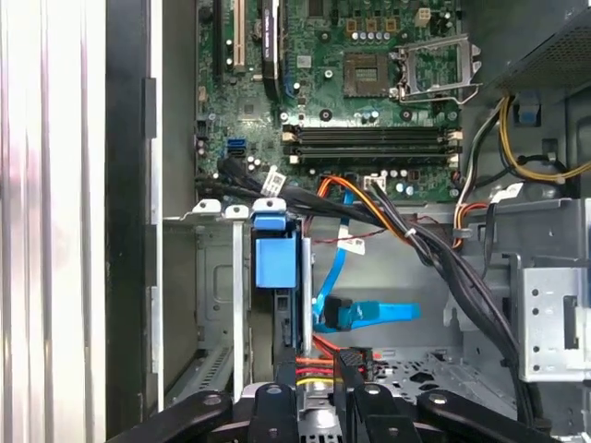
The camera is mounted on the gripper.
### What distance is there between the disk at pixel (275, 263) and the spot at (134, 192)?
~8.1 cm.

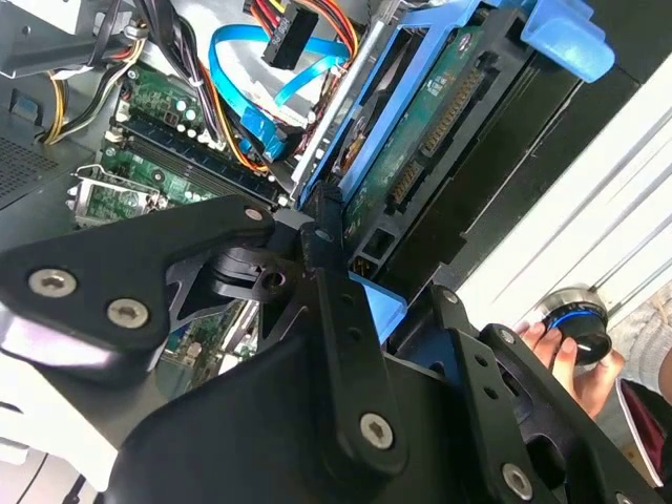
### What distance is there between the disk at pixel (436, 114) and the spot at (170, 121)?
~28.5 cm.

